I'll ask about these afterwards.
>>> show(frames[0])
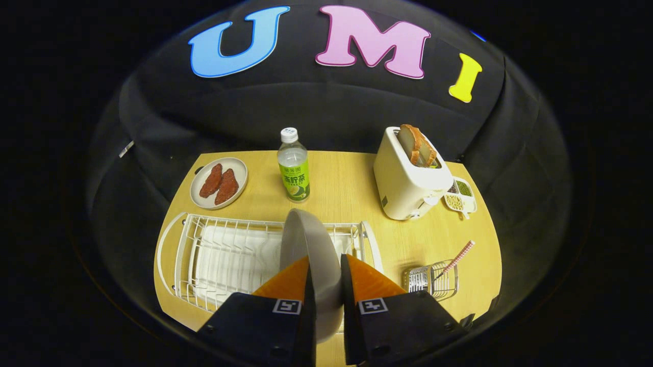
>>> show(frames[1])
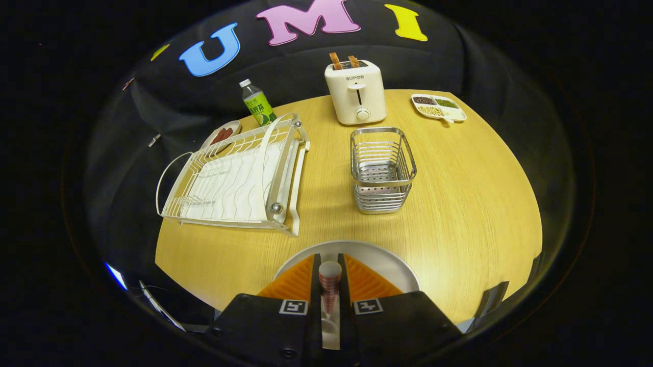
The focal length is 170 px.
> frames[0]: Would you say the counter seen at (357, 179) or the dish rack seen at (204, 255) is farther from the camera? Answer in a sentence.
Between the counter seen at (357, 179) and the dish rack seen at (204, 255), the greater distance from the camera belongs to the counter.
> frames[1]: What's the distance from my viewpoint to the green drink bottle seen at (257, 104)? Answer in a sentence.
From the lens, the green drink bottle seen at (257, 104) is about 37.1 cm away.
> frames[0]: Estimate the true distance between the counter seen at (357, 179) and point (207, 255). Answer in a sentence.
The direct distance between the counter seen at (357, 179) and point (207, 255) works out to 47.4 cm.
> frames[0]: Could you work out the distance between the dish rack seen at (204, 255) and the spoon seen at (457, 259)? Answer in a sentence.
The dish rack seen at (204, 255) and the spoon seen at (457, 259) sit about 55.4 cm from each other.
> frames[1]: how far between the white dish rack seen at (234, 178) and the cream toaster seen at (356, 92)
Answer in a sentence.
The 3D distance between the white dish rack seen at (234, 178) and the cream toaster seen at (356, 92) comes to 36.5 cm.
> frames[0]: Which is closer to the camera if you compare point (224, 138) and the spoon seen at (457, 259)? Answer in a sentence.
Out of point (224, 138) and the spoon seen at (457, 259), closest to the camera is the spoon seen at (457, 259).
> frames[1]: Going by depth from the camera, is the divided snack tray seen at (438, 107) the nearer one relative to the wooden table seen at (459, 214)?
No
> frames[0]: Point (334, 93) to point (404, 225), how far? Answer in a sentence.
Point (334, 93) and point (404, 225) are 47.3 cm apart.
